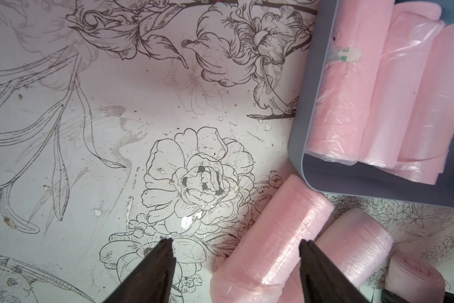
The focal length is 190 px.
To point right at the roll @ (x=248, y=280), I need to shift 0.3 inches to the right and 3.3 inches down.
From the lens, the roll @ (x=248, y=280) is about 6.4 inches away.
